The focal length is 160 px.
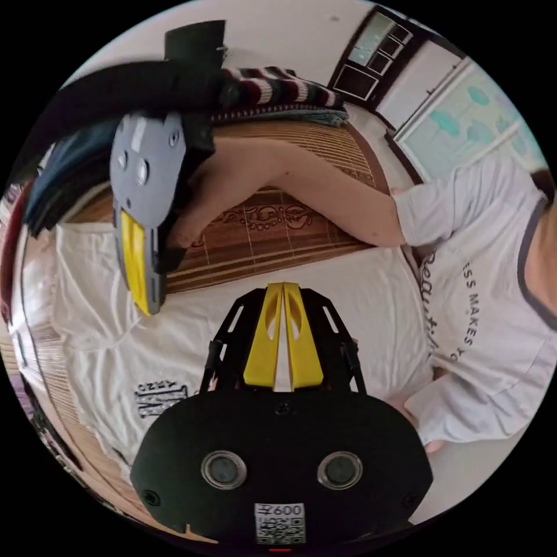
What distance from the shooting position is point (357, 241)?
276 mm

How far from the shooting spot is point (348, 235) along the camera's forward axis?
0.272m

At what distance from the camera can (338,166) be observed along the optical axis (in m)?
0.276
